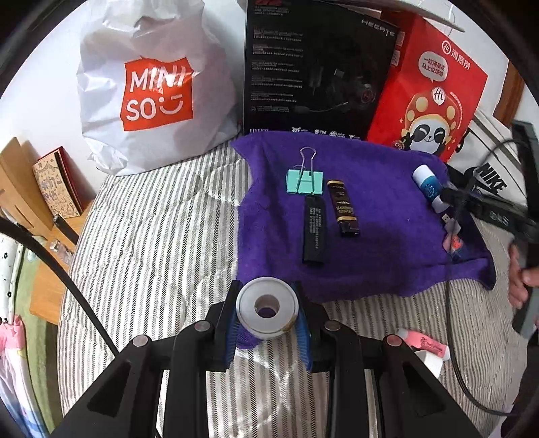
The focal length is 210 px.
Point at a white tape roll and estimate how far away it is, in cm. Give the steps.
Location: (264, 292)
Opposite edges: (240, 323), (293, 291)
Size in the image = √((293 − 240)² + (323 − 291)²) = 62 px
Actual size ≈ 3.0 cm
Distance from the camera = focal length × actual size ÷ size in the image = 210 × 3.0 ÷ 62 = 10.2 cm
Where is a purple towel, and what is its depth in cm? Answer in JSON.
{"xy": [397, 254], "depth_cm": 19.8}
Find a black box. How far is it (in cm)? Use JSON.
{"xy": [317, 60], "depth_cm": 19.4}
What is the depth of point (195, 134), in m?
0.23
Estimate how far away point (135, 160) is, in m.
0.23
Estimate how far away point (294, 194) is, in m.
0.23
